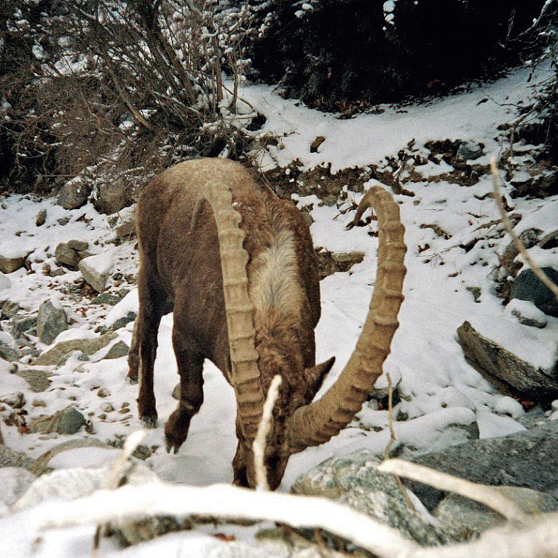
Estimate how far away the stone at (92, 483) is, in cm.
98.0
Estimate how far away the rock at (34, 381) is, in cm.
436.3
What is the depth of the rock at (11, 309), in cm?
698.0
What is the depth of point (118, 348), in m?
5.03
